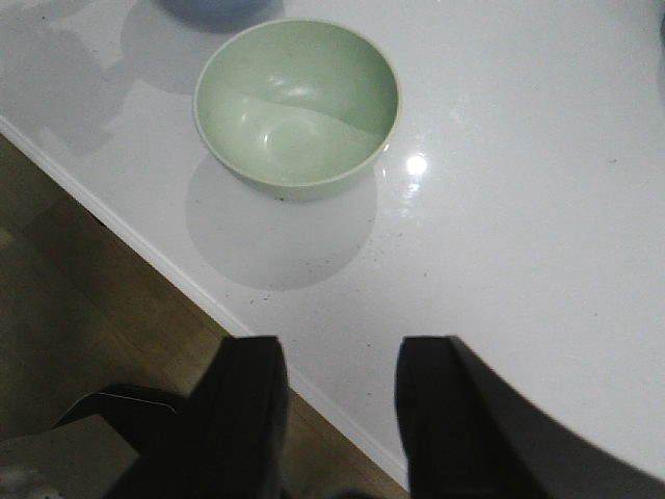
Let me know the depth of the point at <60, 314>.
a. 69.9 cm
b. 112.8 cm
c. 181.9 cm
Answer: b
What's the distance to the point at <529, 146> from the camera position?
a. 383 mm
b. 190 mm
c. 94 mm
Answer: a
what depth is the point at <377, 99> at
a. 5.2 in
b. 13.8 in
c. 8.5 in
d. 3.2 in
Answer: b
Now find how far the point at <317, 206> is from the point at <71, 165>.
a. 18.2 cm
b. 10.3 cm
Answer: a
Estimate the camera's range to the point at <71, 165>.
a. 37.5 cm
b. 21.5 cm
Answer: a
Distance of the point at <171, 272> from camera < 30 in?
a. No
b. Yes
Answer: b
